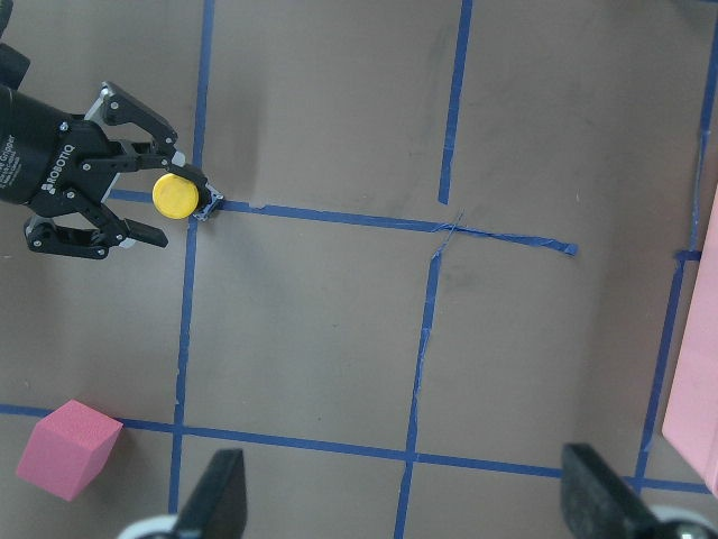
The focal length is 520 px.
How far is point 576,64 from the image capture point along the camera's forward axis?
19.07 inches

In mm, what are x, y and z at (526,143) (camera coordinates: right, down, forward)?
(158, -122, 495)

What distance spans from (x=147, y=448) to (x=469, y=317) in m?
0.362

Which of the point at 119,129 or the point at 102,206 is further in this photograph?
the point at 119,129

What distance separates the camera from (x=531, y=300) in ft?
1.685

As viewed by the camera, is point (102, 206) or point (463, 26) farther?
point (463, 26)

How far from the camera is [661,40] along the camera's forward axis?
0.479 meters

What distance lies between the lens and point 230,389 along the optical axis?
53.6 cm

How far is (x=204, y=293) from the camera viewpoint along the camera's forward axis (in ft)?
1.721

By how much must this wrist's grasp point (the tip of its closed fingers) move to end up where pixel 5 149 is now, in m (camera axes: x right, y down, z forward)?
(-0.233, -0.133, 0.161)

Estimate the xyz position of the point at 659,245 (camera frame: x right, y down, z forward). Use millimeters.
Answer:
(289, -25, 502)

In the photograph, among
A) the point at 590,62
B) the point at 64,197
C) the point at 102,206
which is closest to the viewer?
the point at 64,197

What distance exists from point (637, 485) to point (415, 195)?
37.4 centimetres

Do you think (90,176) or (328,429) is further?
(328,429)

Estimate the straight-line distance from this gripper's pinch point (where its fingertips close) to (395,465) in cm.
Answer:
40.6

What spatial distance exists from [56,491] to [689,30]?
28.83 inches

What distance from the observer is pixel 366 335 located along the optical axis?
1.718ft

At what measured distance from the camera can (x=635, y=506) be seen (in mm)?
112

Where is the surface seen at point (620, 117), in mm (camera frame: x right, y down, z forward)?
(245, -145, 489)

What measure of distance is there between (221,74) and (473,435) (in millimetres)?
435

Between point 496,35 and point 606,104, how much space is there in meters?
0.122

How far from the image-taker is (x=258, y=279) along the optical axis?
1.708 ft

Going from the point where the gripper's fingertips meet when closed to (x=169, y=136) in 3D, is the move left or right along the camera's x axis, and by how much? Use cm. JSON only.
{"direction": "left", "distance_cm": 15.8}

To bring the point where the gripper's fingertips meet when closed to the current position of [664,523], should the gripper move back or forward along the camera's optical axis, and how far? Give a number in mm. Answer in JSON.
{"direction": "back", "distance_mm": 54}

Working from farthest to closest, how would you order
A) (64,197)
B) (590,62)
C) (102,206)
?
(590,62)
(102,206)
(64,197)

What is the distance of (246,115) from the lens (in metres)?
0.501

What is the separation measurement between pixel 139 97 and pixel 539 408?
0.500m
